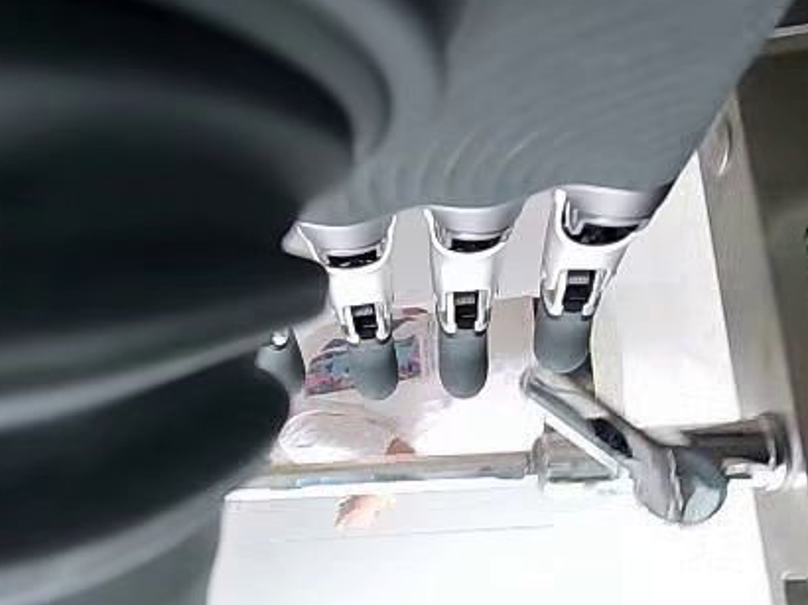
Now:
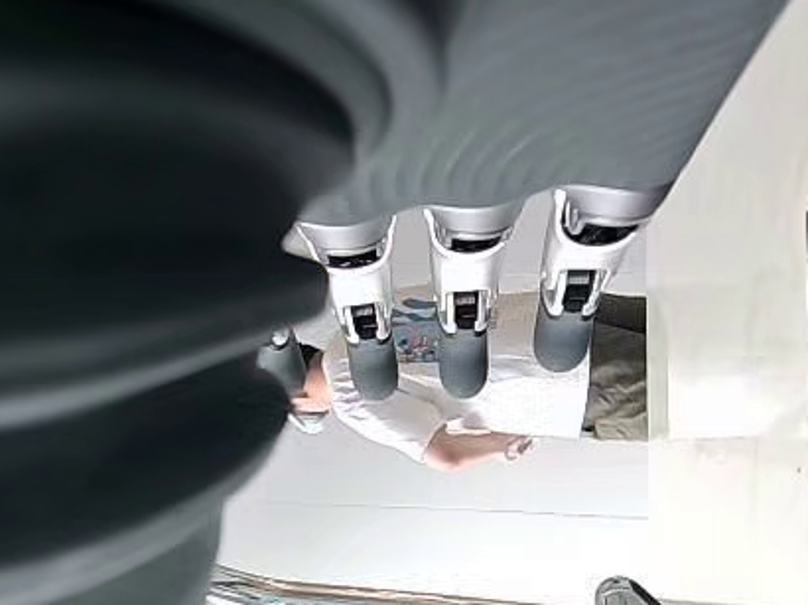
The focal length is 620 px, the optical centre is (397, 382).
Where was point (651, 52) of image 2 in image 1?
on the gripper
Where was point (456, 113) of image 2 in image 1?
on the gripper
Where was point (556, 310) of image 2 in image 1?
on the gripper
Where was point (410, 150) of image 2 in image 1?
on the gripper
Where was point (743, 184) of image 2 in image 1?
hidden
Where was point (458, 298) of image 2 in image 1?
on the gripper
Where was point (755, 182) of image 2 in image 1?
hidden
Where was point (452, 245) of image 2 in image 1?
on the gripper
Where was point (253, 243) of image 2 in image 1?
on the gripper
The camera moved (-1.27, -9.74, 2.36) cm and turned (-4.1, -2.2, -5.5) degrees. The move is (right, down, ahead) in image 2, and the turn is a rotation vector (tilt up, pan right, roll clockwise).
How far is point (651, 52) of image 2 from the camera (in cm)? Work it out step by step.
Match in image 1: it moves with the camera, so can't triangulate
Depth by eye: about 7.4 cm
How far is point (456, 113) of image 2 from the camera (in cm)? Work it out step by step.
Match in image 1: it moves with the camera, so can't triangulate
Depth by eye: about 8.1 cm
